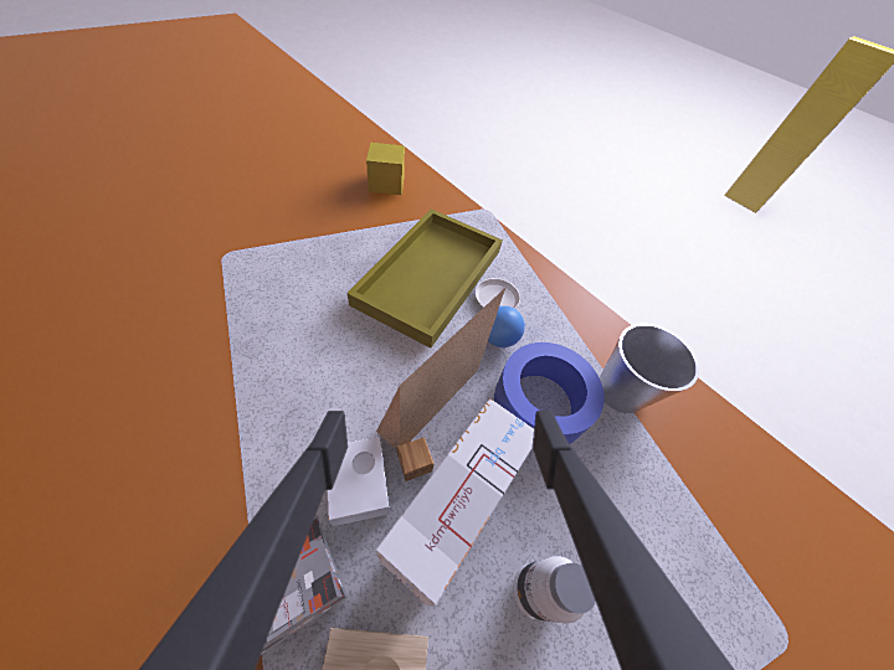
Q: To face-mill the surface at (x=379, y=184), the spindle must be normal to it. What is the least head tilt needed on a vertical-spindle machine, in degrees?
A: about 90 degrees
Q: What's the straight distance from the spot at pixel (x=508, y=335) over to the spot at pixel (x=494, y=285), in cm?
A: about 12.4 centimetres
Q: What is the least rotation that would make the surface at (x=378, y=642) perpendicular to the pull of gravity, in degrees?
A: about 0 degrees
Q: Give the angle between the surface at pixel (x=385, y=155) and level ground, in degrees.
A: about 1 degree
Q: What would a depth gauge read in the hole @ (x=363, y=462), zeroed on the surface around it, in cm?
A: about 0.5 centimetres
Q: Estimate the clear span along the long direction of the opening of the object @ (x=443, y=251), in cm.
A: about 20.3 centimetres
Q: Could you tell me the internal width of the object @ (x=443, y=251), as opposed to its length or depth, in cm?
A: about 11.3 centimetres
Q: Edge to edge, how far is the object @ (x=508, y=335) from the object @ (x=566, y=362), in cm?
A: about 1.8 centimetres
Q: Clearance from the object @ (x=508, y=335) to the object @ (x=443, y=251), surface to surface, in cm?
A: about 4.2 centimetres
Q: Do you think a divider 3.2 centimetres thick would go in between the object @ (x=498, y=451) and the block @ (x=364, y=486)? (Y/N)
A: N
